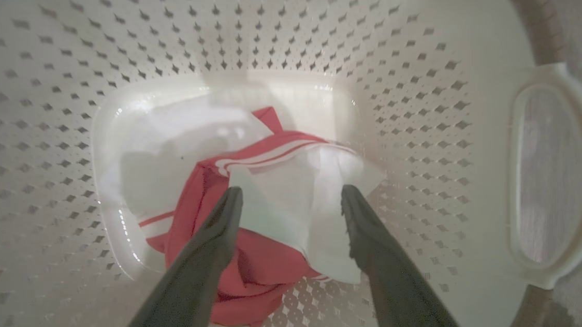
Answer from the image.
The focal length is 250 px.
Where along the depth axis is the basket at 435,113, counting from the camera?
Answer:
Roughly 17.0 cm.
I need to know if the clothes at 290,205 is closer than 12 cm to the camera. Yes or no?
Answer:
No.
For my depth test, please say which of the spot at 456,213 and the spot at 463,41 is the farther object.
Answer:
The spot at 456,213.
